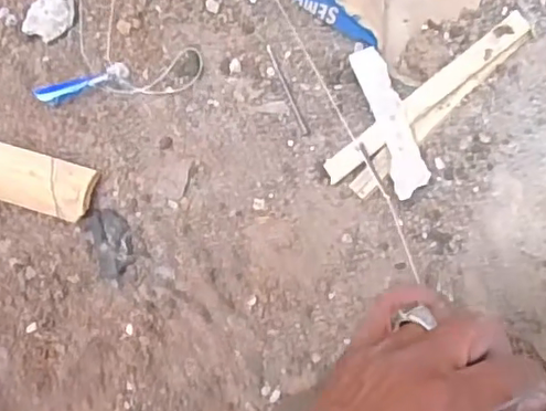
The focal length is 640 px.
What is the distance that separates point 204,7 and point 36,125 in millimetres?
155

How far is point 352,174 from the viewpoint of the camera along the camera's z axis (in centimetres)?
46.5

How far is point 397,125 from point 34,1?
28.3 cm

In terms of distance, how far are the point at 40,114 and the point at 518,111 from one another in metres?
0.355

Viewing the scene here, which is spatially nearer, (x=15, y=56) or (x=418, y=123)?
(x=418, y=123)

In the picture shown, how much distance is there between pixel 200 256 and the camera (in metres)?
0.499

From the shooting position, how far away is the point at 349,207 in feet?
1.537

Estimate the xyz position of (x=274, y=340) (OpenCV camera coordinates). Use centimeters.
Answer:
(0.2, 10.3, 49.0)

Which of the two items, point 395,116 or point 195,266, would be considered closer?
point 395,116

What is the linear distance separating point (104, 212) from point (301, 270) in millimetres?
157

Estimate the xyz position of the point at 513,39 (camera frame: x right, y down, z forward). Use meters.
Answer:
(0.169, -0.117, 0.438)

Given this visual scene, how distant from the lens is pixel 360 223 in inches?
18.41

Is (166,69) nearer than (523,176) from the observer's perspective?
No

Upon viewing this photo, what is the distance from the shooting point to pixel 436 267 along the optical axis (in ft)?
1.494

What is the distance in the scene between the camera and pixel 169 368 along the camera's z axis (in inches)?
20.31

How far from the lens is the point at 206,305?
20.00 inches

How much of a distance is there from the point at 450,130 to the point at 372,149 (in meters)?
0.059

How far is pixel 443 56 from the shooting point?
0.451 m

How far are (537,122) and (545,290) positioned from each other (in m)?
0.118

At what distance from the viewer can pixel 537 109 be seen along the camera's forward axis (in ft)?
1.436

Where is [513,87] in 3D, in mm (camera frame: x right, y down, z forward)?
(172, -84, 444)
